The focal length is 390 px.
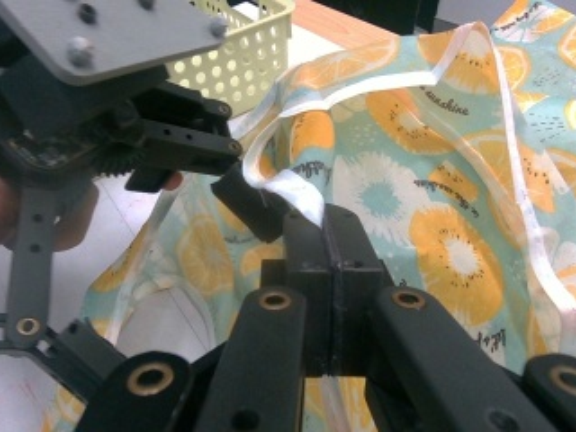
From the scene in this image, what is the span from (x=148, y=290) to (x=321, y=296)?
197 mm

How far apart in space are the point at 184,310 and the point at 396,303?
196mm

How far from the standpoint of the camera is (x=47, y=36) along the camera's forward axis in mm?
90

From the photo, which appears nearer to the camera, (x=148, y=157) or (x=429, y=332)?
(x=429, y=332)

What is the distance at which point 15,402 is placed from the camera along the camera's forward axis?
0.215m

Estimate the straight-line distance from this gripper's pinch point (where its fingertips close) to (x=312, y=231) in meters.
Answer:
0.016

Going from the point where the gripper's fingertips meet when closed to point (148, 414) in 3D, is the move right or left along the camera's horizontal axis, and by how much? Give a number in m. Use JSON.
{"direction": "left", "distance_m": 0.025}

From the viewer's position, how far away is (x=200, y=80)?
0.326 meters

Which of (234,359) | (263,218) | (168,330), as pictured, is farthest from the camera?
(168,330)

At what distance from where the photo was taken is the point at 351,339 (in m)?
0.079

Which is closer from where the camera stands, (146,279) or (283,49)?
(146,279)

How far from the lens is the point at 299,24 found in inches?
21.32

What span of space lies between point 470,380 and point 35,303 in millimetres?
115

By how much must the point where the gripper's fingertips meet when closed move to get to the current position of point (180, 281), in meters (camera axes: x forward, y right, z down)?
(0.132, -0.074, 0.035)

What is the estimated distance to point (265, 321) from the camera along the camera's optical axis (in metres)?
0.065

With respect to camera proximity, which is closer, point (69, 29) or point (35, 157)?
point (69, 29)

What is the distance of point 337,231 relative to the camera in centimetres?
9.4

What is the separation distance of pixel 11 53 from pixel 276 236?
123 millimetres

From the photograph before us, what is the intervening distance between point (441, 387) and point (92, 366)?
3.97 inches

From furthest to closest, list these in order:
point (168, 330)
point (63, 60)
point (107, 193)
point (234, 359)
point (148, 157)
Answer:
point (107, 193)
point (168, 330)
point (148, 157)
point (63, 60)
point (234, 359)

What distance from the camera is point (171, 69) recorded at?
304mm

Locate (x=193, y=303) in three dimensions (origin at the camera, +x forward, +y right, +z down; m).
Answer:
(0.243, -0.059, 0.055)

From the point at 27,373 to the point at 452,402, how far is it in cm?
25.6

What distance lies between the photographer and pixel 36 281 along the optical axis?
0.115 metres

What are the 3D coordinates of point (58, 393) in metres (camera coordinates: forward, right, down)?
(0.206, -0.123, 0.095)

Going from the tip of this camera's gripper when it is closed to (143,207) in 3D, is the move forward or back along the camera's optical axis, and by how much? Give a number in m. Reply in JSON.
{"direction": "forward", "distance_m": 0.192}

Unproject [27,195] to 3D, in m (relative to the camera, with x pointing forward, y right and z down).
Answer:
(0.124, -0.084, -0.007)
